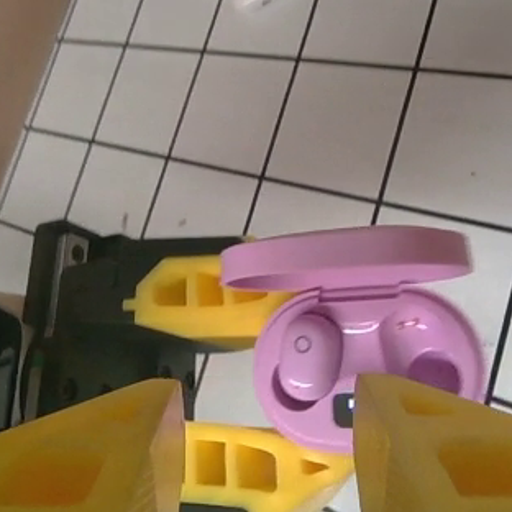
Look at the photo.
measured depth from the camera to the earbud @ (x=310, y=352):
16 centimetres
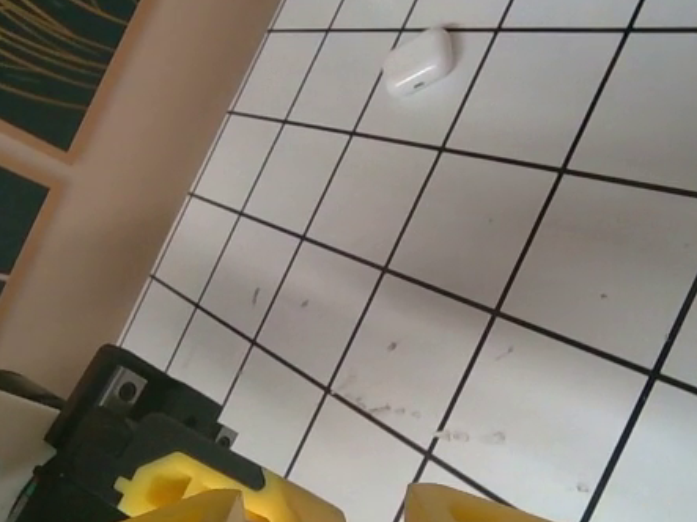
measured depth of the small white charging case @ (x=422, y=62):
48 centimetres
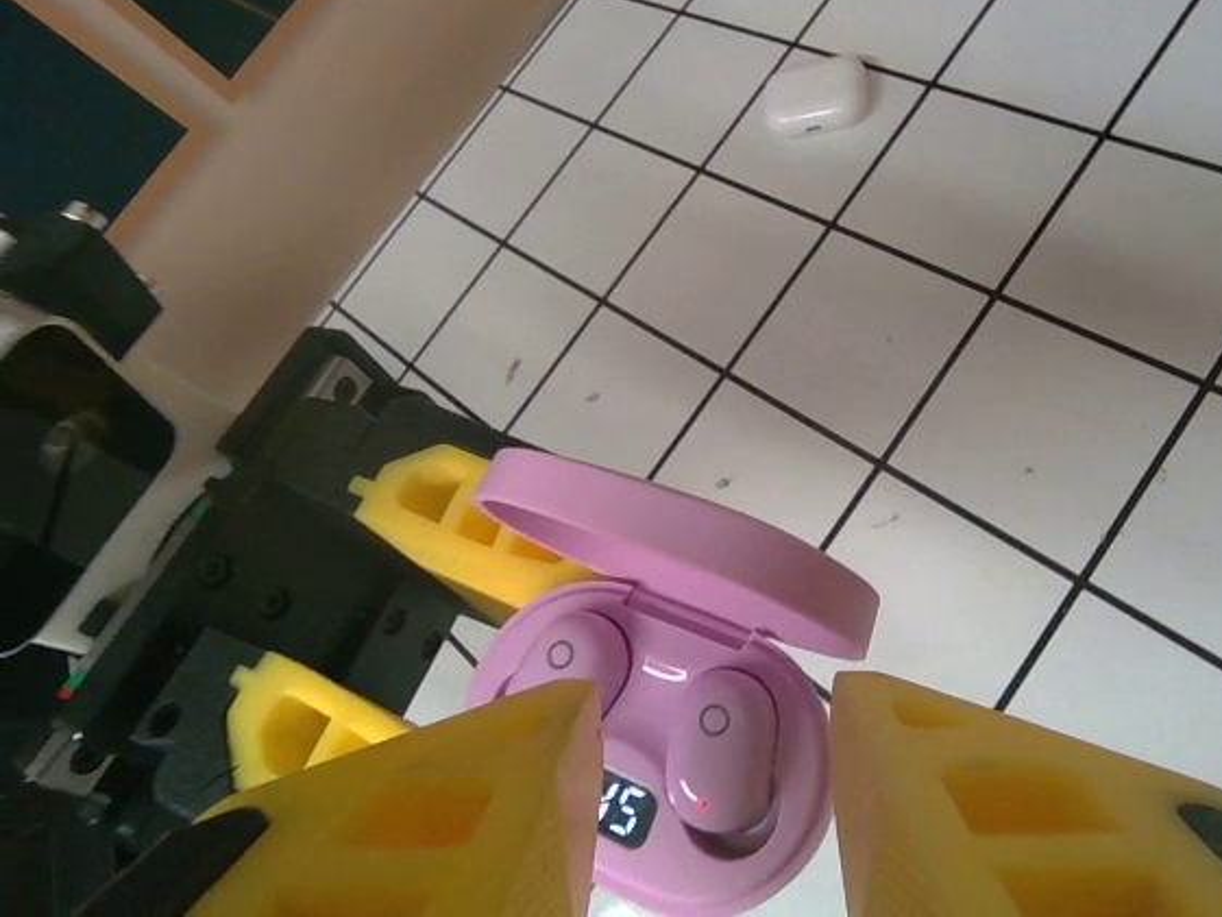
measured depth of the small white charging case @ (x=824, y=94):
48 centimetres
